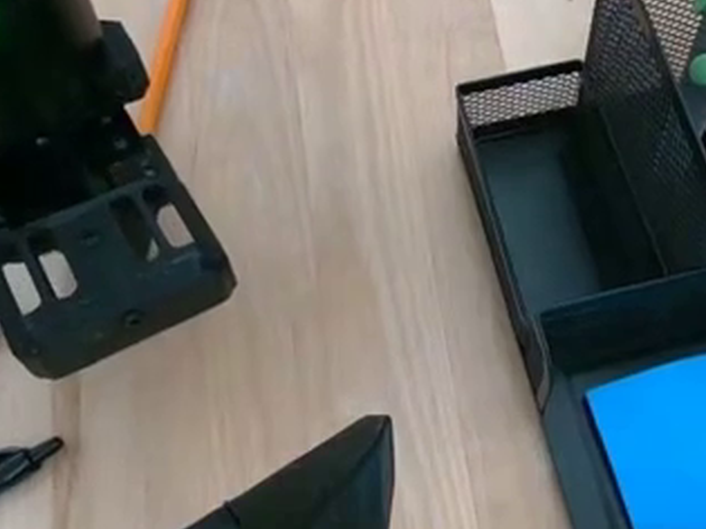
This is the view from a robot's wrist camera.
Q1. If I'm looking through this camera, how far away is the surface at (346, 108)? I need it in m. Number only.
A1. 0.330

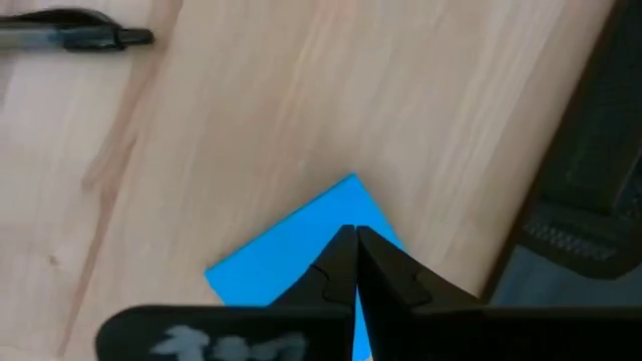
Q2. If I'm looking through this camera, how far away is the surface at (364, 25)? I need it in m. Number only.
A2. 0.128

